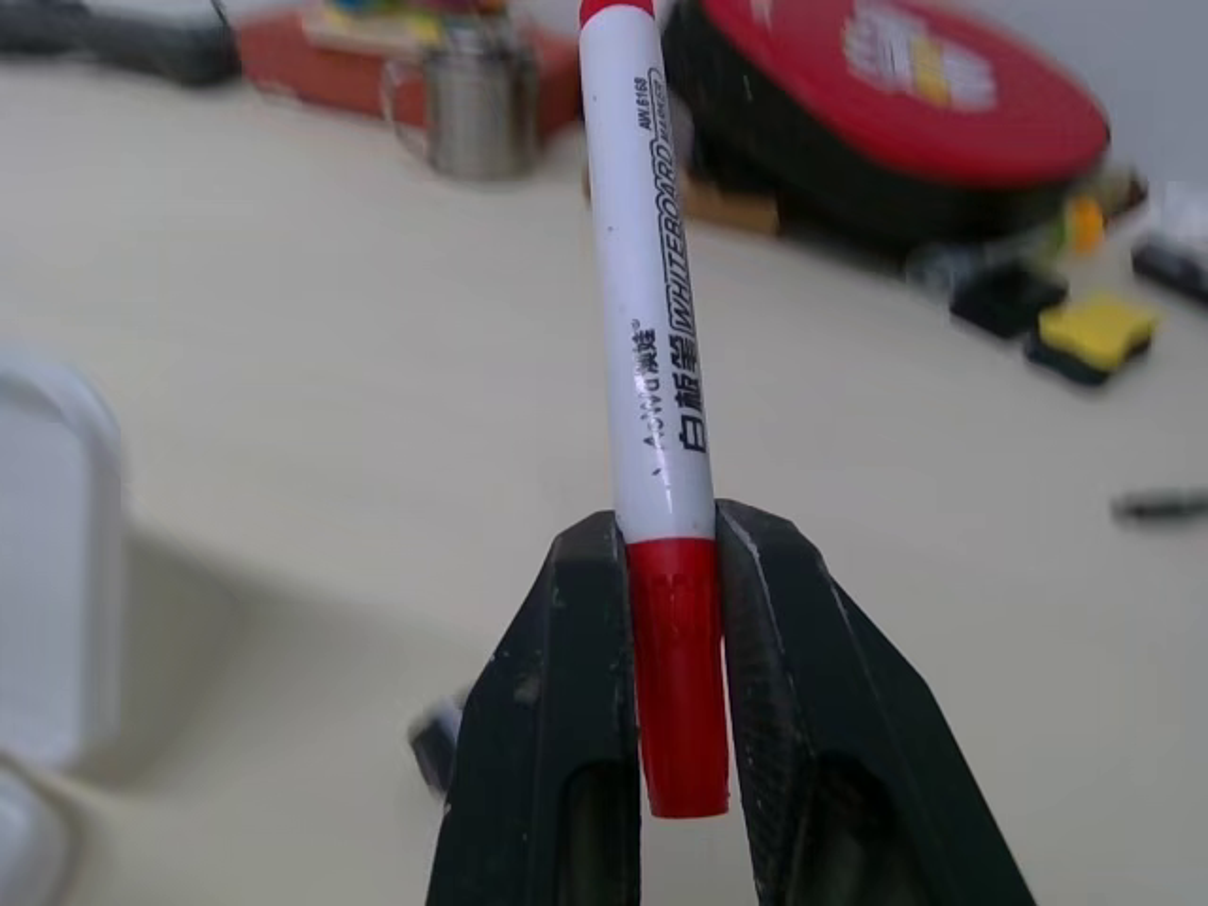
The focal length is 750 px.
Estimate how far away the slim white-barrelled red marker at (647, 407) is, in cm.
10.6
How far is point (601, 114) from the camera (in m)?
0.116
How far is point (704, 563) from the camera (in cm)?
9.2
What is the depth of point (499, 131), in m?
0.458
